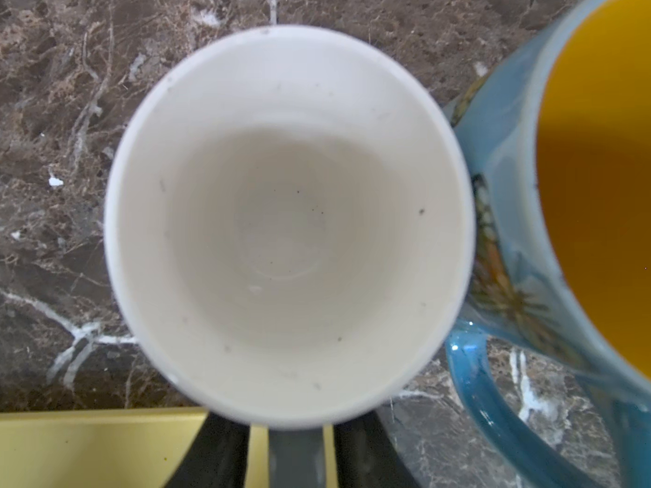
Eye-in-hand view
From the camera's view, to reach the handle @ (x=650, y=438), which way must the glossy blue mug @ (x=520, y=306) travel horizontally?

right

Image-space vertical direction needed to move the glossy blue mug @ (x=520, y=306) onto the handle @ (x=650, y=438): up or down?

down

